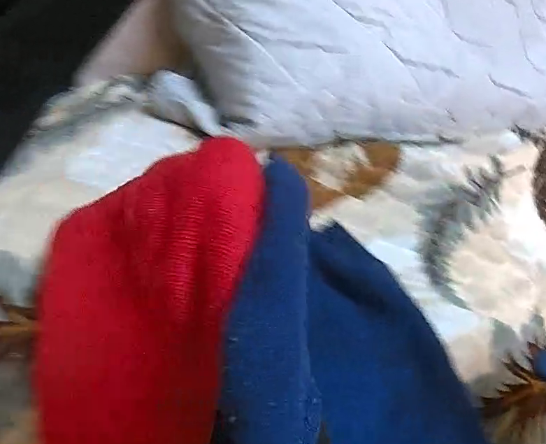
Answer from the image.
> Is the spot at (433, 33) more in the foreground than the spot at (540, 21)? Answer in JSON.
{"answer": true}
> Is the spot at (518, 312) more in the foreground than the spot at (84, 73)? Answer in JSON.
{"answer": true}
> Is the spot at (475, 329) more in the foreground than the spot at (440, 68)? Answer in JSON.
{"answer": true}
